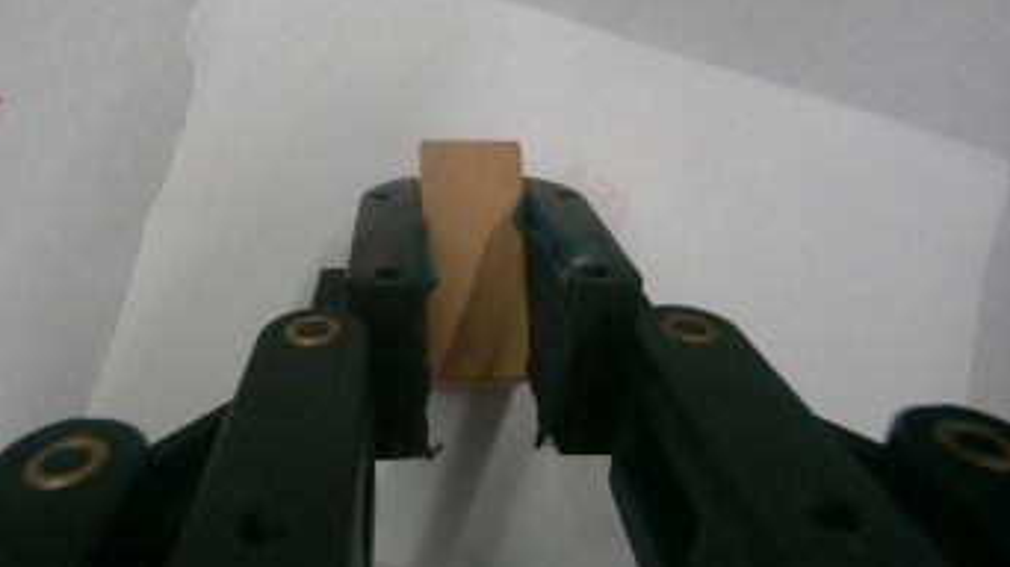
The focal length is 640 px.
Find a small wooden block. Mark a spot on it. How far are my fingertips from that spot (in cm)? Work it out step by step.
Where the fingertips would meet: at (462, 250), depth ~ 10.8 cm
Small wooden block: at (473, 279), depth ~ 9.9 cm
Ahead = object depth - fingertip depth = 9.9 - 10.8 = -0.9 cm
Right of the fingertips ~ 0.1 cm
Down from the fingertips ~ 0.5 cm
Distance = sqrt(ahead**2 + right**2 + down**2) = sqrt((-0.9)**2 + 0.1**2 + 0.5**2) = 1.0 cm
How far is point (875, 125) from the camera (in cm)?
12.3
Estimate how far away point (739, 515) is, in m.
0.05
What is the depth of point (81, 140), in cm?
11.8
